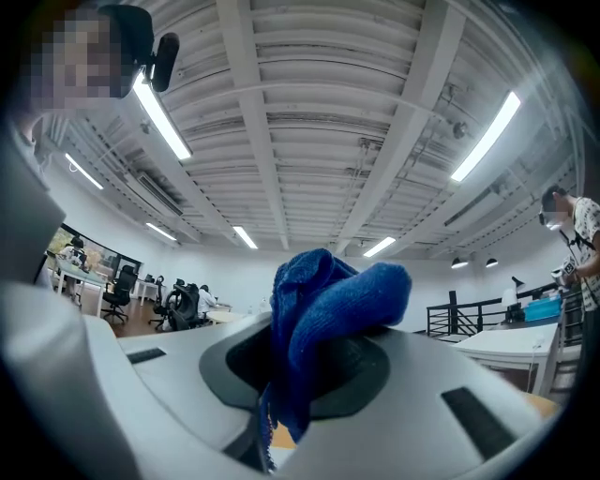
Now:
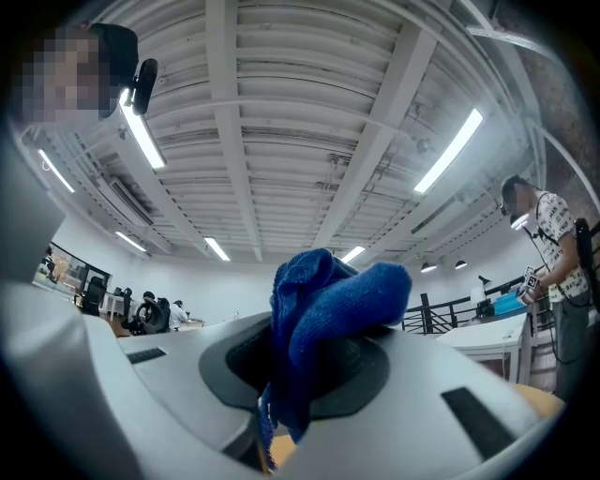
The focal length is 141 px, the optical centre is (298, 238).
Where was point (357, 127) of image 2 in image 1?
[389, 109]
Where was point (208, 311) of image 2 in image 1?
[236, 296]
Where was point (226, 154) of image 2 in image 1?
[252, 141]
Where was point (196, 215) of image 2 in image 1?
[224, 204]
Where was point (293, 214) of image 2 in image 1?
[322, 202]
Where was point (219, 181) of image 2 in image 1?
[246, 170]
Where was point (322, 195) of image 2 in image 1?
[353, 182]
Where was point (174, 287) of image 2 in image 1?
[204, 273]
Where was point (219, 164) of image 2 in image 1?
[246, 153]
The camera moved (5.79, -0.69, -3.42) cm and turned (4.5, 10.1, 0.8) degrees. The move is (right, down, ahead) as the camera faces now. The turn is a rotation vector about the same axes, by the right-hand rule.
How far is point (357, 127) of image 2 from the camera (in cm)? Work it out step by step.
Same point in image 1: (389, 109)
Lens distortion: too large to triangulate
Estimated depth ~ 133.8 cm
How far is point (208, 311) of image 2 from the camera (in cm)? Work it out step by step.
Same point in image 1: (236, 296)
Lens distortion: too large to triangulate
Estimated depth ~ 320.9 cm
